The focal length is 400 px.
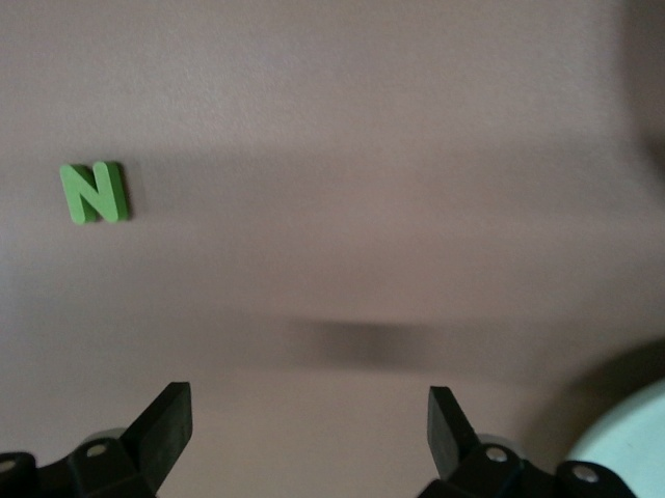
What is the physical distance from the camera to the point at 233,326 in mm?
226

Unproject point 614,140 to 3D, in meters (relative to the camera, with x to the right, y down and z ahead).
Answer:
(0.115, -0.047, 0.165)

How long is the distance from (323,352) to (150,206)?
122 millimetres

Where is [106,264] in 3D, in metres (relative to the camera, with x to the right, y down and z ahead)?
(-0.132, 0.006, 0.230)

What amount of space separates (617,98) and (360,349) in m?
0.16

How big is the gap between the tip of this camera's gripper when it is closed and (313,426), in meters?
0.08

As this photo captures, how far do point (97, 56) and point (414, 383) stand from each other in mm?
231

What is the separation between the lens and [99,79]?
0.651ft

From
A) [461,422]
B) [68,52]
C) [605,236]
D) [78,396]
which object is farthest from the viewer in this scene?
[78,396]

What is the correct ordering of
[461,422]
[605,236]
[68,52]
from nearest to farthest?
[461,422], [605,236], [68,52]

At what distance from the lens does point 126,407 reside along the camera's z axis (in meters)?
0.26

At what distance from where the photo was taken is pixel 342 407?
0.749ft

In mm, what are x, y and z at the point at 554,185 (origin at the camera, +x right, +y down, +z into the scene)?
(95, -30, 174)

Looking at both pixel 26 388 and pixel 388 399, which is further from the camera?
pixel 26 388

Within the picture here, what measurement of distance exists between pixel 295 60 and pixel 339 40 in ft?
0.07

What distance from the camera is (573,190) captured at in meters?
0.17

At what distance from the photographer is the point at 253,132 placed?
0.629 ft

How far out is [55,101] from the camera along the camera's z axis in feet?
0.68

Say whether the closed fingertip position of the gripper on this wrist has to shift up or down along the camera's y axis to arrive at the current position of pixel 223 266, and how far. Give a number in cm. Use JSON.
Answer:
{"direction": "up", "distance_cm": 5.5}

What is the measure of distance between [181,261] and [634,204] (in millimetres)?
219

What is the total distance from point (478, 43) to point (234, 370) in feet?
0.68

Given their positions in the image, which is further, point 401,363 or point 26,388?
point 26,388

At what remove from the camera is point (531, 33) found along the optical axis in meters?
0.16

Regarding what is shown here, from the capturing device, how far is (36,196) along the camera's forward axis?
0.741 ft

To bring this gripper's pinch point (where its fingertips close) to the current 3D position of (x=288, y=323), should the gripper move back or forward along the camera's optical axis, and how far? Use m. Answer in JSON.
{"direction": "forward", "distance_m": 0.054}

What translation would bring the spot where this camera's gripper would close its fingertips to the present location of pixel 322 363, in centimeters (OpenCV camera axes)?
(0.3, -0.1, 5.8)
